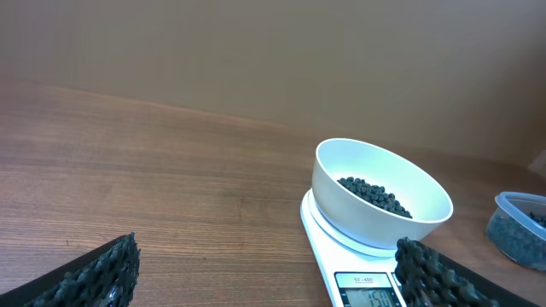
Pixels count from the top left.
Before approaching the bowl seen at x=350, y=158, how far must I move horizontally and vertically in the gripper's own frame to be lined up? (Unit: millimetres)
Right: 112 millimetres and down: 112 millimetres
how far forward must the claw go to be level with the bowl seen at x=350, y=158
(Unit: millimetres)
292 millimetres
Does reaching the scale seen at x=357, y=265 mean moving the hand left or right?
Right
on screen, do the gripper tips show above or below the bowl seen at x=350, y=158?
Below
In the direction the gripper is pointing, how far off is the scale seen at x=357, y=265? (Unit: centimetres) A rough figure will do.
15 centimetres
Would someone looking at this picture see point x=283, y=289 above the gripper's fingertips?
No
